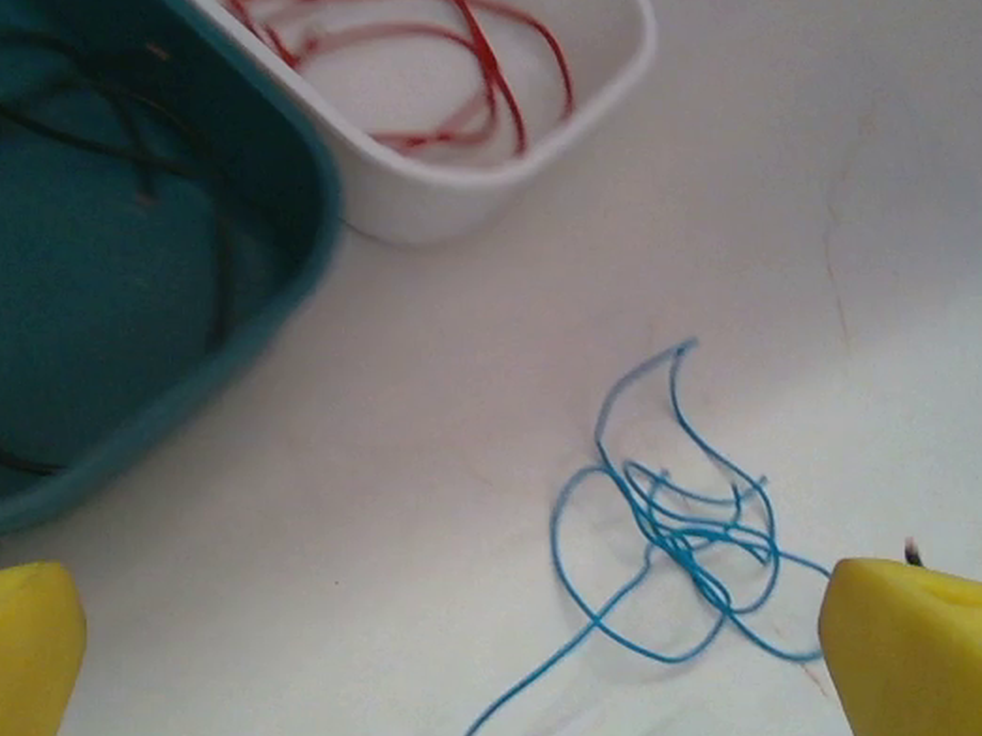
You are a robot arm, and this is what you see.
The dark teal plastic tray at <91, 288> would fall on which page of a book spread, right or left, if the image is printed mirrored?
right
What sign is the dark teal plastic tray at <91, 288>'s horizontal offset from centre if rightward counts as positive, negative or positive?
negative
